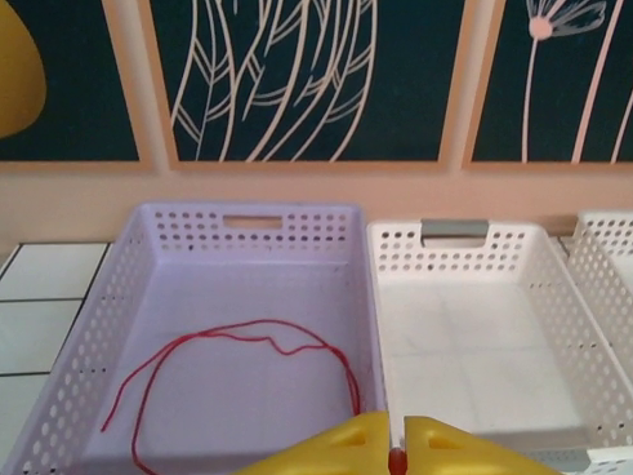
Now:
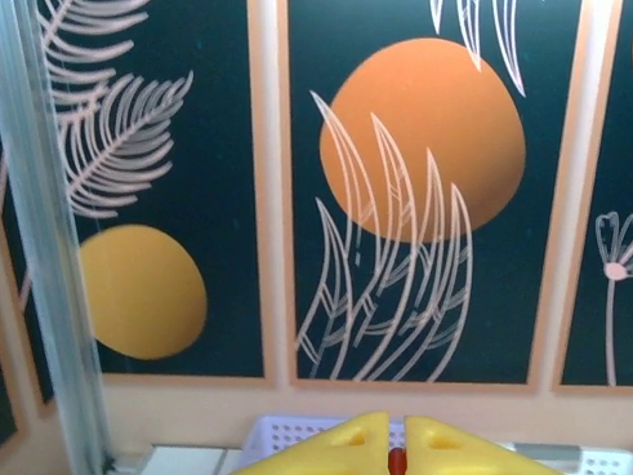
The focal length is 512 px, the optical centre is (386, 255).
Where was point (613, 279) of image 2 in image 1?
[536, 38]
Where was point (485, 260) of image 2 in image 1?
[393, 8]
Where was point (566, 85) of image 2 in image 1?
out of view
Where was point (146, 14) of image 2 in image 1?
out of view
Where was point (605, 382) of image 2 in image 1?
[518, 159]
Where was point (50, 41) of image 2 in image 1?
out of view
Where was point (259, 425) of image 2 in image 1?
[139, 214]
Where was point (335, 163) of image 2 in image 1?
out of view
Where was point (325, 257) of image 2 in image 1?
[192, 0]
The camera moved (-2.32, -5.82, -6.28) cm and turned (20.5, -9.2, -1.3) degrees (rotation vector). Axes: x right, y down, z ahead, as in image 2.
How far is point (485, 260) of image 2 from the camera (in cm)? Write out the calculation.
In image 1: (393, 8)
Lens distortion: small
With the camera's turn undone = (393, 8) rotated by (-20.5, 9.2, 1.3) degrees = (475, 207)
Disparity in y = 207 - 260 = -53 px
Pixels from centre = 207 - 255 = -48 px
Depth = (focal length * move down - pixels from centre * move ahead) / disparity = (512 * (-5.82) - (-48) * (-6.28)) / (-53) = (-2979.84 - 301.44) / (-53) = -3281.28 / (-53) = 61.9 cm
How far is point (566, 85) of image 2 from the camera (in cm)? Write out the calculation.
In image 1: out of view, so can't triangulate
Depth ≈ 55.4 cm
